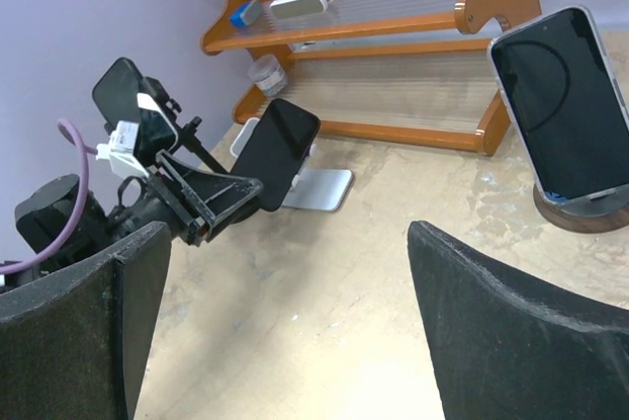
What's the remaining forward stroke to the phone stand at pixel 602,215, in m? Still 0.135 m.
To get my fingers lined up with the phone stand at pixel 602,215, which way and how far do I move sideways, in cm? Close to 27.2 cm to the right.
